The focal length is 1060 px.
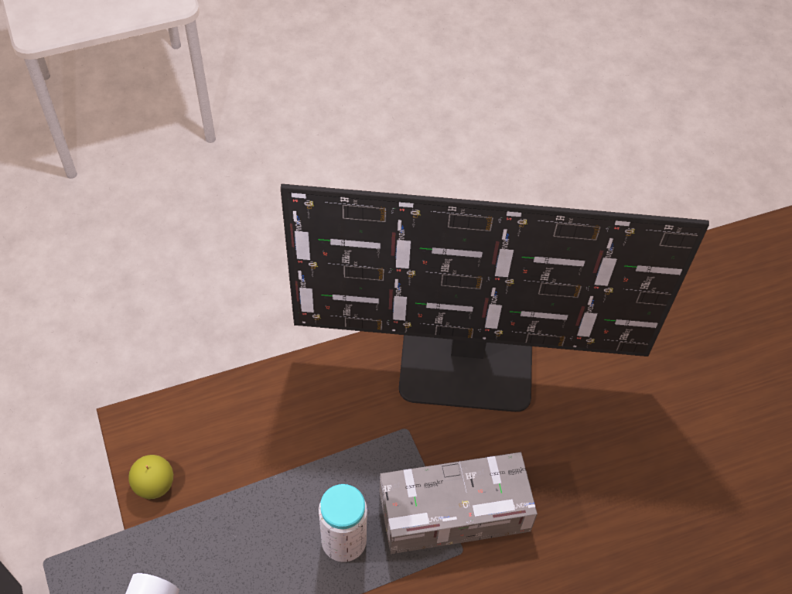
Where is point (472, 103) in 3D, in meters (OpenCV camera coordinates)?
(0.216, -0.549, 2.996)

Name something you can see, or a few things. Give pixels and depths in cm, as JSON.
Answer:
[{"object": "jar", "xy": [343, 523], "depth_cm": 147.3}, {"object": "monitor", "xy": [481, 283], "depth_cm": 157.6}]

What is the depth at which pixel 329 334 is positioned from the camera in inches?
101.15

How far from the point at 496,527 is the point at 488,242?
433 millimetres

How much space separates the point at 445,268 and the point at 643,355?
390 millimetres

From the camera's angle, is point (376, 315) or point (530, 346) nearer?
point (376, 315)

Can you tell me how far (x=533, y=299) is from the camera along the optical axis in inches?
63.02

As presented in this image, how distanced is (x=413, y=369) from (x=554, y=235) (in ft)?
1.364

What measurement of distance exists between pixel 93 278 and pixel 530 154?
1.204 metres

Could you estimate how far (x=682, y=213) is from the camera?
2.804 meters

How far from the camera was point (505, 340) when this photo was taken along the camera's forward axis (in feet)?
5.603

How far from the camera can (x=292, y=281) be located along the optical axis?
1.615m

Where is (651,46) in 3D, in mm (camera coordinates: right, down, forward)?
(760, -746, 3143)

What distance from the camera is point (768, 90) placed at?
305.7cm

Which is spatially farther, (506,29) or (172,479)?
(506,29)

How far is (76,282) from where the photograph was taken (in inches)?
103.51

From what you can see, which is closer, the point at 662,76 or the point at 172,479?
the point at 172,479

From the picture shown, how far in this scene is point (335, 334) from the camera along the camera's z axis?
2.570 m
